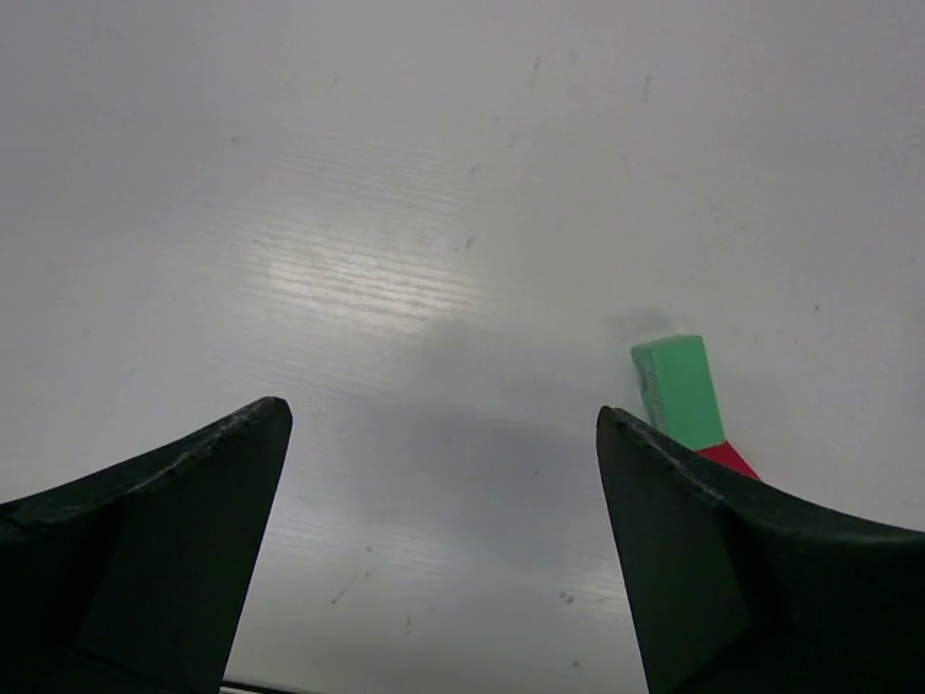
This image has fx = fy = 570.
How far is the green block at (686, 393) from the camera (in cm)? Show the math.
True size: about 3.7 cm
Opposite edges: (644, 403), (713, 387)
Apparent size = sqrt((713 - 644)^2 + (403 - 387)^2) = 71 px
Distance from the camera = focal length * true size / apparent size = 570 * 3.7 / 71 = 29.7 cm
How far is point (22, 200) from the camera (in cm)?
30.3
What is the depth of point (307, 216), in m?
0.311
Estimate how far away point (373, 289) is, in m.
0.314
